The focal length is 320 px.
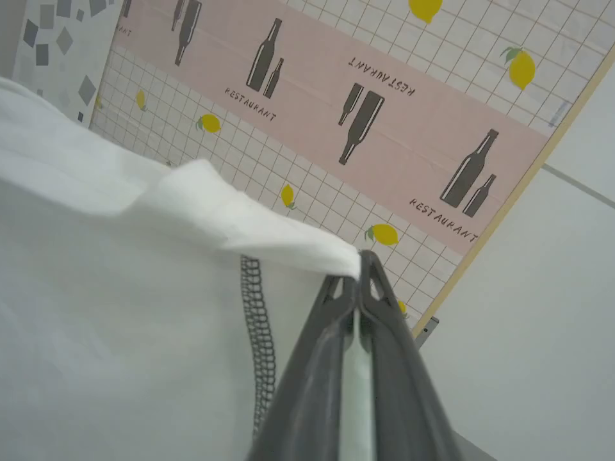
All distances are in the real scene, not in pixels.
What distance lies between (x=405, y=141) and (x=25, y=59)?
4.922ft

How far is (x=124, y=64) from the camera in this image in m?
1.055

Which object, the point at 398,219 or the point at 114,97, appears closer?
the point at 398,219

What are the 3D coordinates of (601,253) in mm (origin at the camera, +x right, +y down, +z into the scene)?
(738, 59, 698)

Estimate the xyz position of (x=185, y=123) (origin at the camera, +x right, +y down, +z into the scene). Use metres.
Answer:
(-0.363, -0.322, 0.987)

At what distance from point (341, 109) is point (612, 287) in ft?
2.683

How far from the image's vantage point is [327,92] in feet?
2.542

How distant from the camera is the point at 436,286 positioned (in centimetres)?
72.6

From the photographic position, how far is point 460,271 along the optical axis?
69.6 cm

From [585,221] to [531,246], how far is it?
0.455ft

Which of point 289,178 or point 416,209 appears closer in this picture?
point 416,209

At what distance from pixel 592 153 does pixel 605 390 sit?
2.062 ft

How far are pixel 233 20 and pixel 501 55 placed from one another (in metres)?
0.678

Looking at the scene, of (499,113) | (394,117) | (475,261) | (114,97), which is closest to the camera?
(499,113)

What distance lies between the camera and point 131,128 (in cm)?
109.2

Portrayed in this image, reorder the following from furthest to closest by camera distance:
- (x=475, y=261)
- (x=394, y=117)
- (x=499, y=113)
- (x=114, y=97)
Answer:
1. (x=114, y=97)
2. (x=475, y=261)
3. (x=394, y=117)
4. (x=499, y=113)

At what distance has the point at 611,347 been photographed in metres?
0.710

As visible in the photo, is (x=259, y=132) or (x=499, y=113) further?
(x=259, y=132)

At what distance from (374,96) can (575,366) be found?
886 millimetres

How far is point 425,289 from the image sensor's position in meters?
0.739

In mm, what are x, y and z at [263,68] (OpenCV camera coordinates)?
(-113, -427, 840)

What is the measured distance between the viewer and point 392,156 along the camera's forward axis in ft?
2.389

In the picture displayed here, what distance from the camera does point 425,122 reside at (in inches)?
26.94
